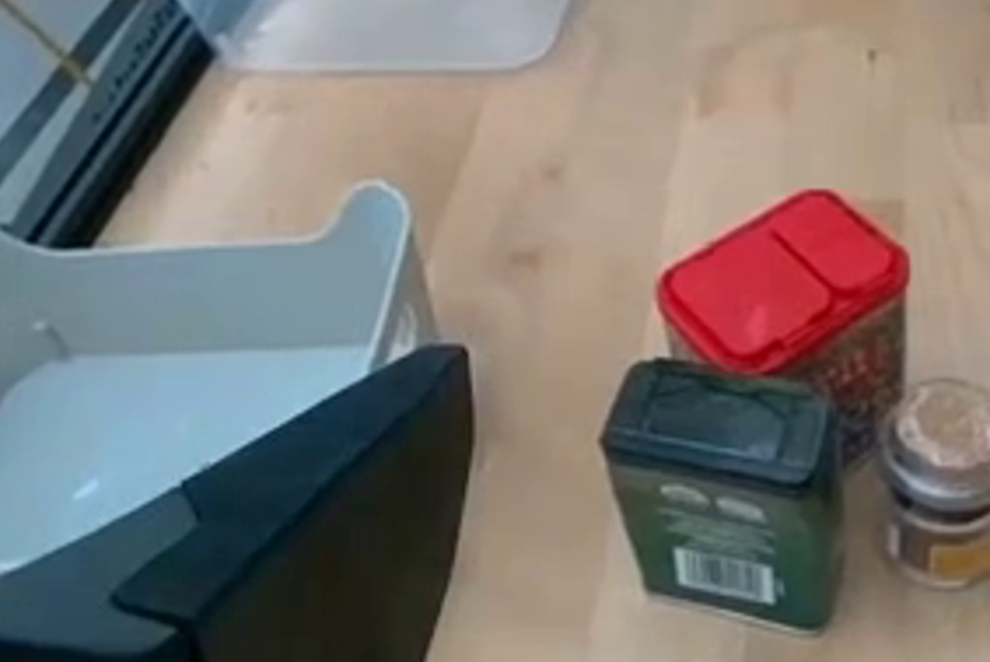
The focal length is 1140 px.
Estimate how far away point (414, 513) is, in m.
0.087
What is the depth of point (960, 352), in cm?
39.4
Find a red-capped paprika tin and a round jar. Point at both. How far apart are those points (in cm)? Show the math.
Red-capped paprika tin: at (785, 302), depth ≈ 31.5 cm
Round jar: at (949, 429), depth ≈ 30.4 cm
Gap across the image ≈ 5.4 cm
Depth gap = 31.5 - 30.4 = 1.1 cm
Distance = √(gap across the image² + depth gap²) = √(5.4² + 1.1²) = 5.5 cm
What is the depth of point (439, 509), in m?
0.093
